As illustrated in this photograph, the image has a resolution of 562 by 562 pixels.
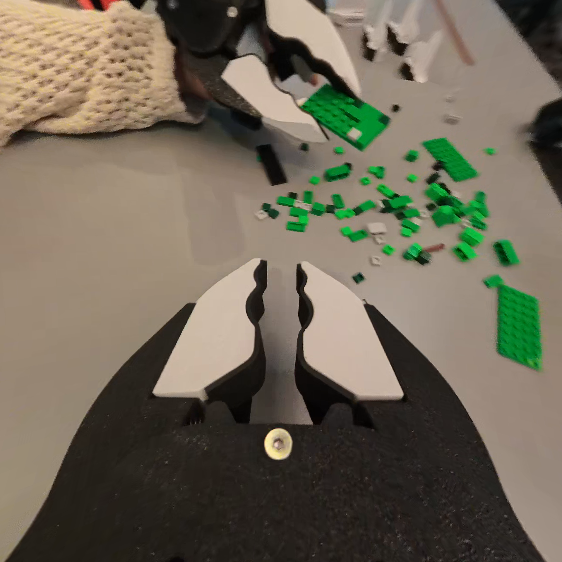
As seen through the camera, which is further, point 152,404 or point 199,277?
point 199,277

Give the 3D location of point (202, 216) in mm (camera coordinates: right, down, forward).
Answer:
(-70, -57, 208)

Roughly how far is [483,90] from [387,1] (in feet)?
0.70

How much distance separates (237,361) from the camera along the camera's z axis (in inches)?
2.78

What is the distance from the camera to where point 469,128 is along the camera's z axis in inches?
12.01

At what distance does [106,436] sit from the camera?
0.176 ft

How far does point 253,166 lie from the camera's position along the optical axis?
0.24 metres

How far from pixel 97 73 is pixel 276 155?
170 millimetres

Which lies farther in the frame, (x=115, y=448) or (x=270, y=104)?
(x=270, y=104)

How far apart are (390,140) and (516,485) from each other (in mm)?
323

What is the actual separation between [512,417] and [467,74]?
556 millimetres

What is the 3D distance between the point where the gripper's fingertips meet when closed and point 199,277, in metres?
0.08

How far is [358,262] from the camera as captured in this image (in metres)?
0.21

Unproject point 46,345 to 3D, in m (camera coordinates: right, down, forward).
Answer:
(-0.154, 0.042, 0.154)

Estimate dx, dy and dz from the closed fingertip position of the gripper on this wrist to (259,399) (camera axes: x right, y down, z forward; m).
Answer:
(-0.014, 0.088, 0.012)

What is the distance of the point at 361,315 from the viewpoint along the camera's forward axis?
89 mm

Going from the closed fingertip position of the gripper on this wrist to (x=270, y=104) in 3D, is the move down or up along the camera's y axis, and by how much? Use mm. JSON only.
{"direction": "up", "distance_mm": 126}

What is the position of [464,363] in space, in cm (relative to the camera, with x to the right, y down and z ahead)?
(14.0, 6.3, 18.0)

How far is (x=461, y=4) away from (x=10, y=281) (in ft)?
3.24

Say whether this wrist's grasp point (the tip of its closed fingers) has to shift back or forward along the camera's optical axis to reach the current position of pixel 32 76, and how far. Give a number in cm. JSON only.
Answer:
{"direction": "forward", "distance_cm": 5.8}

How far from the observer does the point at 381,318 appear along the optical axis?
0.287 feet

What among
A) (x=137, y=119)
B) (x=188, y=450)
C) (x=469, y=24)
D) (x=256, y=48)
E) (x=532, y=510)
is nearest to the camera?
(x=188, y=450)

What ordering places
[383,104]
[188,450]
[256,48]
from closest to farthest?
[188,450] < [256,48] < [383,104]

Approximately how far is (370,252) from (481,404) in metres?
0.14

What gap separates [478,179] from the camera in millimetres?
268

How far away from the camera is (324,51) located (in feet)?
0.56
